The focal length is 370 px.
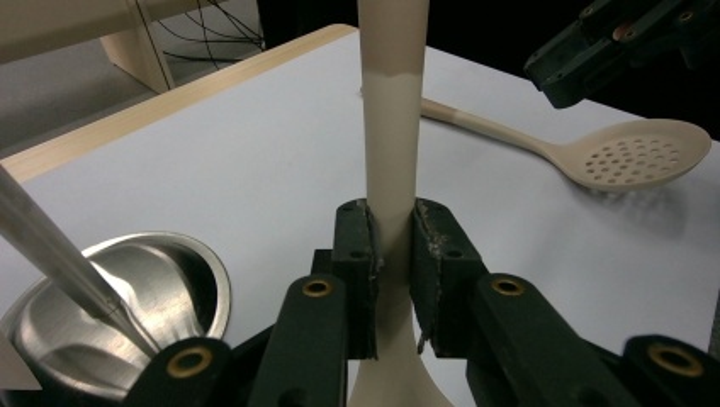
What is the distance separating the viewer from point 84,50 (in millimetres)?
2024

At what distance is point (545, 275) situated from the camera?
0.275 metres

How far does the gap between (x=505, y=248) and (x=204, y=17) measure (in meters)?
2.305

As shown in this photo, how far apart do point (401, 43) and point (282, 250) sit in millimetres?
236

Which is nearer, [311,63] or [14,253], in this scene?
[14,253]

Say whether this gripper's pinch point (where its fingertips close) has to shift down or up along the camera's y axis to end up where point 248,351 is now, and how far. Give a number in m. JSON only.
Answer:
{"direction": "down", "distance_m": 0.019}

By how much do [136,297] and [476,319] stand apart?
25.2 cm

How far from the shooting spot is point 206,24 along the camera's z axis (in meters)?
2.064

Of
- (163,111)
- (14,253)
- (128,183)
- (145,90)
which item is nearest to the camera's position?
(14,253)

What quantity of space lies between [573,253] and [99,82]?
7.168 feet

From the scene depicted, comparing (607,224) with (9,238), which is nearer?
(9,238)

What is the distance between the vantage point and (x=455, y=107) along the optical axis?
0.433m

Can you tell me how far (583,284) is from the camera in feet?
0.887

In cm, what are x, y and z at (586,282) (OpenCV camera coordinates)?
(16.8, 5.8, 27.1)

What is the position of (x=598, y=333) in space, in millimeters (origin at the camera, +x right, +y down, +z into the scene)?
(159, 86, 244)

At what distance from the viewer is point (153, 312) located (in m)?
0.243

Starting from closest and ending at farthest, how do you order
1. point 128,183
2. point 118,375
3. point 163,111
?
point 118,375 < point 128,183 < point 163,111

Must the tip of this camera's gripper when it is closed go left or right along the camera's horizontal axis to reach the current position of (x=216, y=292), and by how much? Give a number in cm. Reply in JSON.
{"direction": "left", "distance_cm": 11.0}

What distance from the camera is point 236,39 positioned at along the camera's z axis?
2.027 m

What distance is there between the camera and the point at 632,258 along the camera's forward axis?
0.939 ft

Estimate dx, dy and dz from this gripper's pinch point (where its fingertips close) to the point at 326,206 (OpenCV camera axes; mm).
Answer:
(-38, -6, 209)

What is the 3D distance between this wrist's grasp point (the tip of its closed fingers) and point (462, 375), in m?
0.157

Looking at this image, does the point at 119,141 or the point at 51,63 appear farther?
the point at 51,63

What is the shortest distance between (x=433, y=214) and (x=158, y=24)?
2496 mm

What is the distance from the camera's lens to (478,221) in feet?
1.026

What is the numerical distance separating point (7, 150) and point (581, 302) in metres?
1.928

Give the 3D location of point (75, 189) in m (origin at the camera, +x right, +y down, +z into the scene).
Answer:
(-0.256, -0.013, 0.329)
